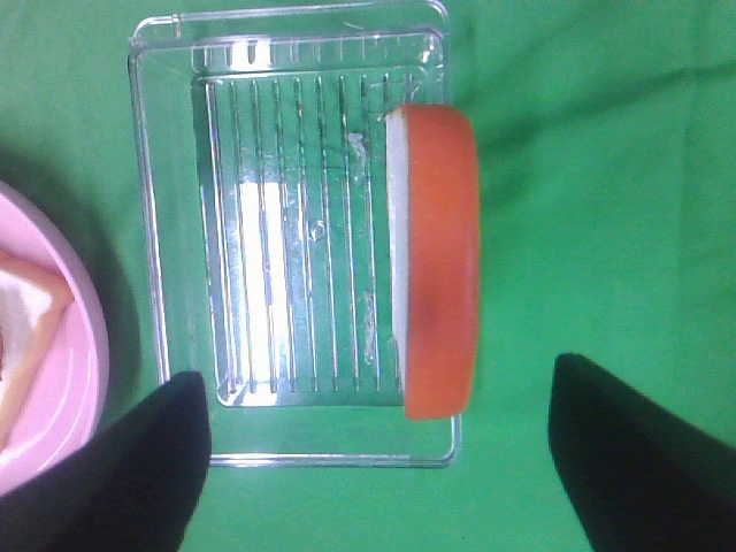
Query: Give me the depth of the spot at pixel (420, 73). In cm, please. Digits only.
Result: 28.0
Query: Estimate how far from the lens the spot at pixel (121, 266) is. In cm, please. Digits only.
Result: 30.4
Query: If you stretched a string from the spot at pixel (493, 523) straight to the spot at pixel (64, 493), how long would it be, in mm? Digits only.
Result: 281
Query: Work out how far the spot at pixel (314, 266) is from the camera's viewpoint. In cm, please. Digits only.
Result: 29.7
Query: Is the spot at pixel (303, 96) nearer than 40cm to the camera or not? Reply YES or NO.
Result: YES
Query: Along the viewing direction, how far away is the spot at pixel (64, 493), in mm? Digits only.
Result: 75
